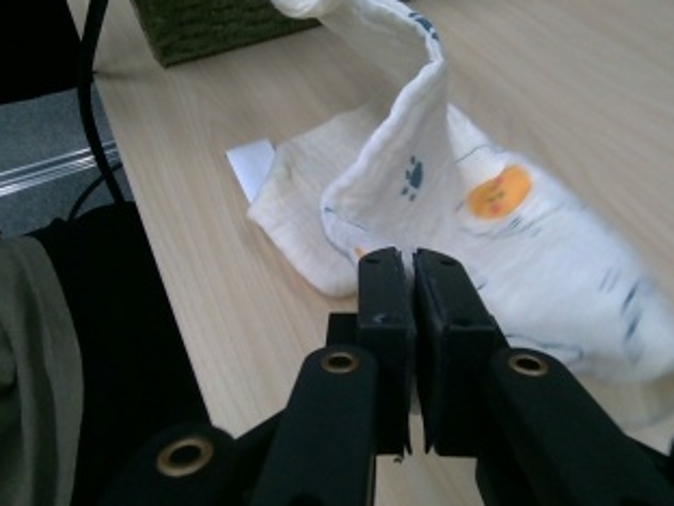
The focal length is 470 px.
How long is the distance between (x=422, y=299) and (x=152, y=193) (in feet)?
0.84

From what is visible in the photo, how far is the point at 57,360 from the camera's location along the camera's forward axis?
31.6 centimetres

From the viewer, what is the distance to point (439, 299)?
81mm

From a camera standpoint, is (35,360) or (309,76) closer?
(35,360)

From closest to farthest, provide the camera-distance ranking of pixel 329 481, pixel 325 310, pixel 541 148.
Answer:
pixel 329 481 → pixel 325 310 → pixel 541 148

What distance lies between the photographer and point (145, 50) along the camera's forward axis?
413 mm

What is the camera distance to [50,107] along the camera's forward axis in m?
1.38

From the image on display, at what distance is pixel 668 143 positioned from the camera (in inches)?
11.94

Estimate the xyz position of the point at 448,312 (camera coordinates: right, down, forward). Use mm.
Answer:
(18, 10, 76)

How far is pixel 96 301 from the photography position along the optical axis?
357 mm

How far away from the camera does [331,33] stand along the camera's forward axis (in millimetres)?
413

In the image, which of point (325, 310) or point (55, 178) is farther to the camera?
point (55, 178)

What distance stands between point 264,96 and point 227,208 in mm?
116

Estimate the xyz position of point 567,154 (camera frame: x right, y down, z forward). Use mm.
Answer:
(152, -65, 302)

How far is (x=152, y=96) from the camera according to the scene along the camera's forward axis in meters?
0.37

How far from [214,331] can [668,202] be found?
0.893 ft

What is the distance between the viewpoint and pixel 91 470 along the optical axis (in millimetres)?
281

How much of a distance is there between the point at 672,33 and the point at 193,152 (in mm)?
409

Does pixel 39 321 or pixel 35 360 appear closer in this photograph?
pixel 35 360

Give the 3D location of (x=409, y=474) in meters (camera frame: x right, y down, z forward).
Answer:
(0.030, 0.091, 0.192)

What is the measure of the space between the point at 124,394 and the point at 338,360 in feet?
0.95

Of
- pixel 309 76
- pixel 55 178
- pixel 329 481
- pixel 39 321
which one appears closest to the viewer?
pixel 329 481
